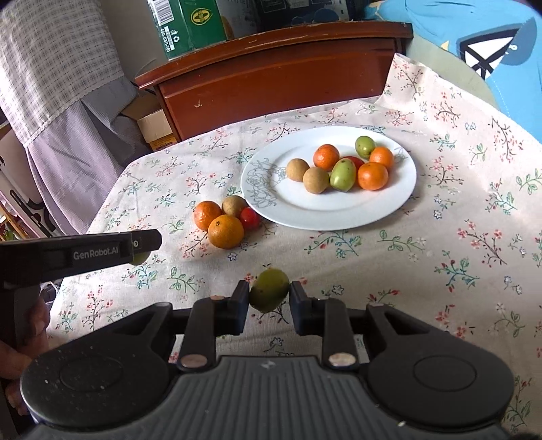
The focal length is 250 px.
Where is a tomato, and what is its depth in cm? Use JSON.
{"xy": [250, 218], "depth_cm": 25.0}
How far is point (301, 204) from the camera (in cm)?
26.1
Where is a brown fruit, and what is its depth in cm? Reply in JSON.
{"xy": [234, 205], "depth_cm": 26.0}
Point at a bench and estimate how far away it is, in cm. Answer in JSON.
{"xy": [440, 288], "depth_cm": 16.0}
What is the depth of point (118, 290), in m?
0.240
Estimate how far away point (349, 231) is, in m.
0.224
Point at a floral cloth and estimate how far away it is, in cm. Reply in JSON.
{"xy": [390, 257], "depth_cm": 19.5}
